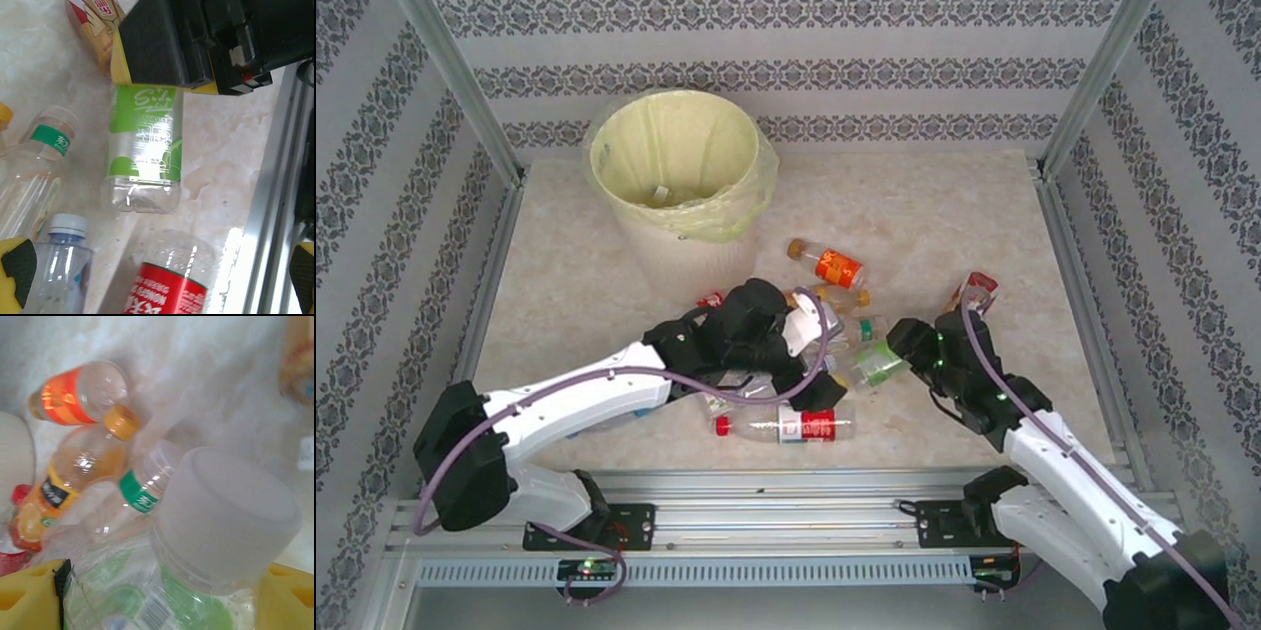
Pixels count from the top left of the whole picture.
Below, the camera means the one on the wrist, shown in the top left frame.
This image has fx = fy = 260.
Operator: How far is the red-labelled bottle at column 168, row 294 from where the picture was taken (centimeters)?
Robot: 19.7
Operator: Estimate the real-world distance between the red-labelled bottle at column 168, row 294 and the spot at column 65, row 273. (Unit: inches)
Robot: 3.4
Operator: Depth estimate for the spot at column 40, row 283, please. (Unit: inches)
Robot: 8.0
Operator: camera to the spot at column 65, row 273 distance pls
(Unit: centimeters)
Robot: 21.1
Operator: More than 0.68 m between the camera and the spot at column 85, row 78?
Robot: no
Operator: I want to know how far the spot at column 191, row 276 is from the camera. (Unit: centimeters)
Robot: 21.2
